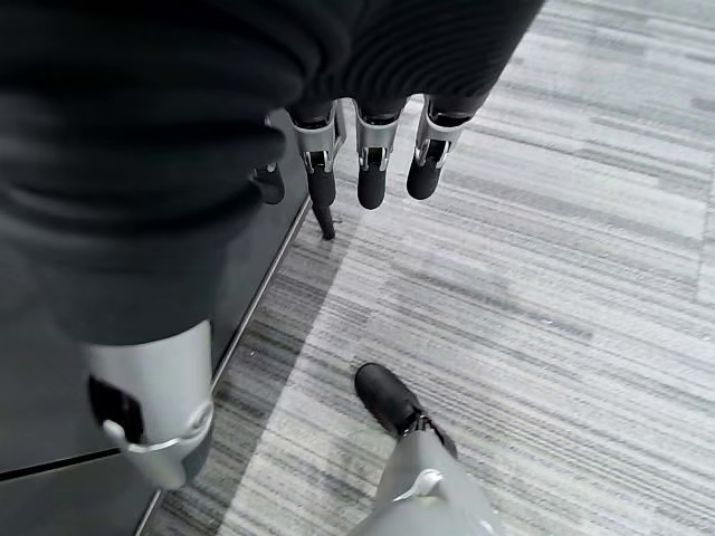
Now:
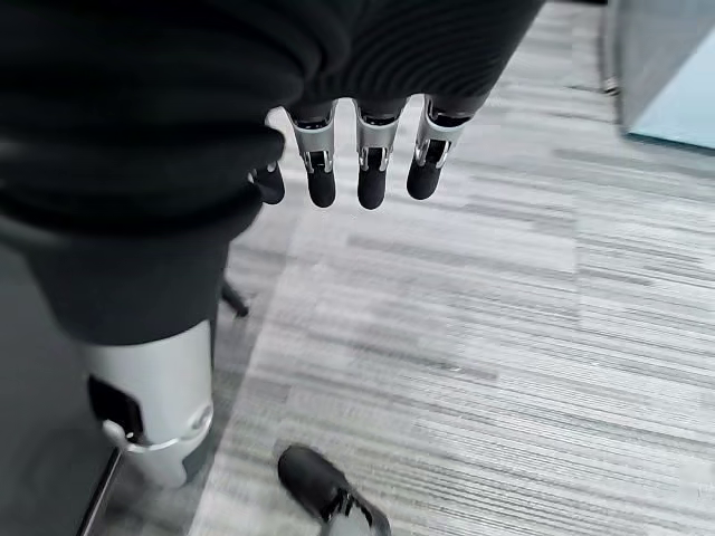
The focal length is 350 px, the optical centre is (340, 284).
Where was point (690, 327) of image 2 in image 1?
out of view
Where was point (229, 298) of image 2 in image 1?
[320, 220]
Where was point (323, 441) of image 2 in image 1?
[399, 365]
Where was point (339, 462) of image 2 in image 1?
[412, 386]
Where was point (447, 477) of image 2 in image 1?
[521, 420]
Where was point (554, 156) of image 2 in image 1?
[693, 106]
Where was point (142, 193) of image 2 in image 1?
on the gripper
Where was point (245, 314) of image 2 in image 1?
[331, 237]
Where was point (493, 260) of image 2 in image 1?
[607, 214]
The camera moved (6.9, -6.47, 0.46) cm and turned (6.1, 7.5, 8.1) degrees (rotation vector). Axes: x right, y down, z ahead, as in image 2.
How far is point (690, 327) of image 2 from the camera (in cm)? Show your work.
In image 1: out of view, so can't triangulate
Depth by eye ≈ 59.8 cm
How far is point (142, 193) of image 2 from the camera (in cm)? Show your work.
In image 1: it moves with the camera, so can't triangulate
Depth by eye ≈ 5.2 cm
